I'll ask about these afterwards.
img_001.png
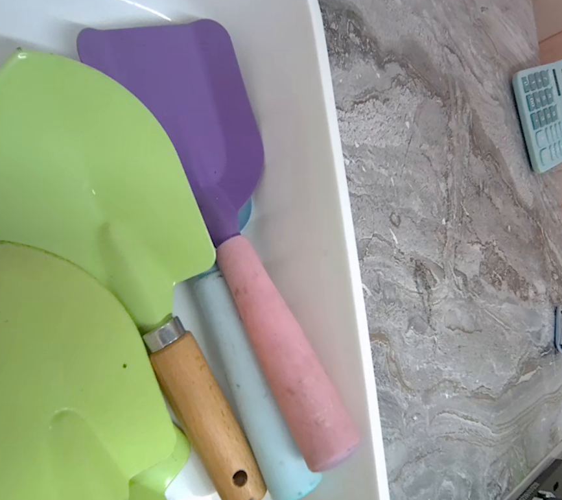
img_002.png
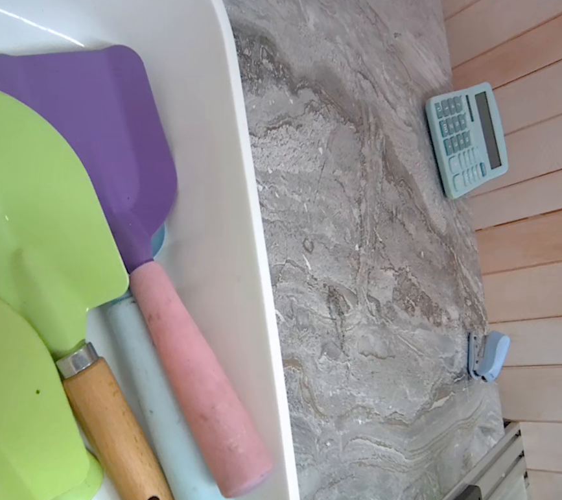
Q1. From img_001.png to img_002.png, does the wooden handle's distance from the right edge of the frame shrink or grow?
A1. grow

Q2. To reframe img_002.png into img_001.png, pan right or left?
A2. left

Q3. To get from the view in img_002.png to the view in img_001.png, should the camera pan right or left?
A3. left

